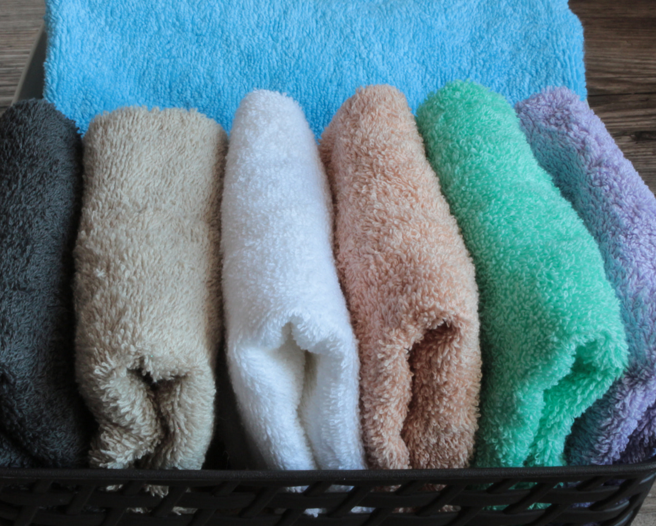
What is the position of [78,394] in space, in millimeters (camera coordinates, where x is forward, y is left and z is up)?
(381, 130, -68)

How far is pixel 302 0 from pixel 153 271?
1.11 feet

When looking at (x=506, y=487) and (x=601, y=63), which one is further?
(x=601, y=63)

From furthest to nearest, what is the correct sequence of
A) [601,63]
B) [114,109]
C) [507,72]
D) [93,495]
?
[601,63] > [507,72] > [114,109] > [93,495]

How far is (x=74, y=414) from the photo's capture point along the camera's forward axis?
38 cm

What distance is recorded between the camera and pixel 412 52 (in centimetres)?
63

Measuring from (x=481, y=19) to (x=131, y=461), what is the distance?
1.52 feet

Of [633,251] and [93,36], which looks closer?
[633,251]

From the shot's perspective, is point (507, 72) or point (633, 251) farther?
point (507, 72)

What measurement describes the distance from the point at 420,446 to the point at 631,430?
4.3 inches

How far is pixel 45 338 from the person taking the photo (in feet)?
1.19

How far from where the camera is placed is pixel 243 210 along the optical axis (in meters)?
0.41

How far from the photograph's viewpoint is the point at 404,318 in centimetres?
36

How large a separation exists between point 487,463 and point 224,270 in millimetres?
175

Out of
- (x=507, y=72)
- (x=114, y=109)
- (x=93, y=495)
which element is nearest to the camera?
(x=93, y=495)

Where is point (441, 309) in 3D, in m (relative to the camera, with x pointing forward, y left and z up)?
(0.35, -0.05, -0.02)

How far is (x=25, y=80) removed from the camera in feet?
1.97

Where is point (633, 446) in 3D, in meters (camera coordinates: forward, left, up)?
(0.40, -0.17, -0.10)

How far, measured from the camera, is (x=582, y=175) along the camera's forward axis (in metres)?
0.45

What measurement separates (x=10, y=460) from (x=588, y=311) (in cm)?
29

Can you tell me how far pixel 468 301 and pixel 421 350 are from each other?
0.12 feet

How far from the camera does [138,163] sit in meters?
0.43

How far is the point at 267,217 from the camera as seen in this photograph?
1.30 feet
